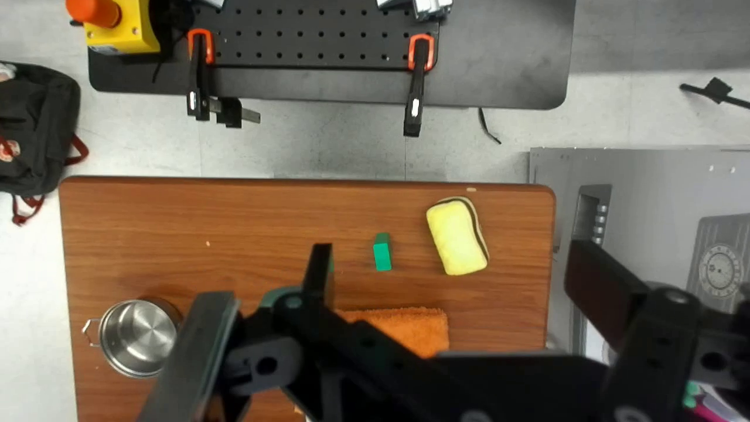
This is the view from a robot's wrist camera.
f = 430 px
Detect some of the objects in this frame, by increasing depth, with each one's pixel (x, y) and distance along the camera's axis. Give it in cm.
- yellow sponge: [453, 222], 44.2 cm
- green block: [381, 252], 45.3 cm
- orange cloth: [423, 330], 47.1 cm
- black clamp: [421, 55], 48.9 cm
- metal pot: [136, 337], 53.4 cm
- black clamp: [229, 112], 61.9 cm
- black backpack: [39, 106], 118.6 cm

